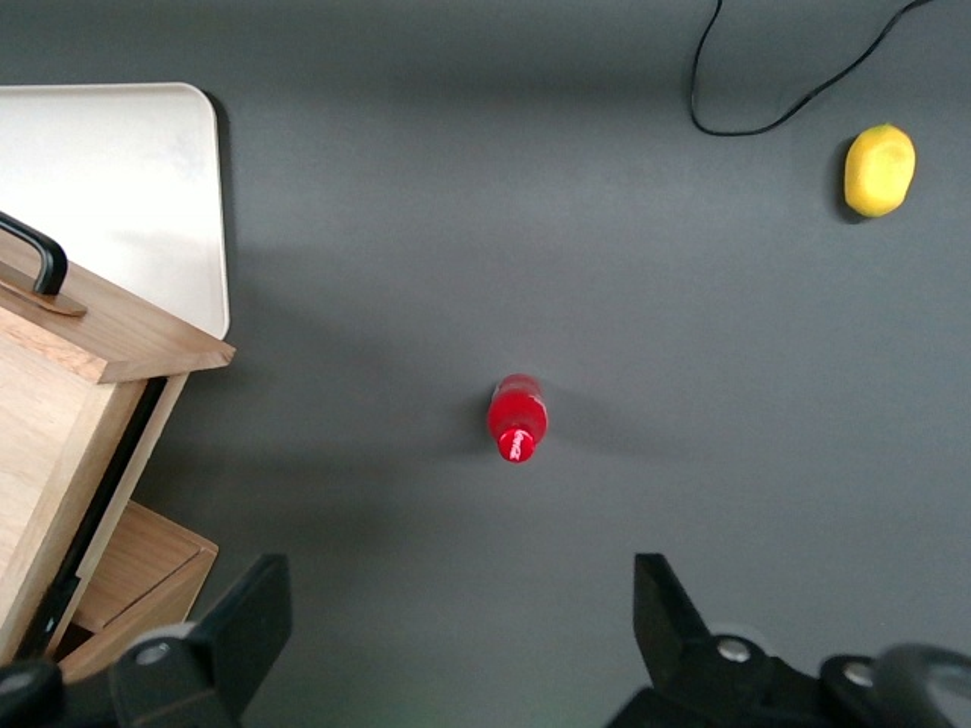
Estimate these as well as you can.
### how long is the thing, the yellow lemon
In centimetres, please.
8.2 centimeters.

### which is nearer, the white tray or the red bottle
The red bottle.

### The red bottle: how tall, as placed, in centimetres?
18.8 centimeters.

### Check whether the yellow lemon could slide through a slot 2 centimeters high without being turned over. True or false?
False.

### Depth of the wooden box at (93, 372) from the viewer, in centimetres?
31.3 centimeters.

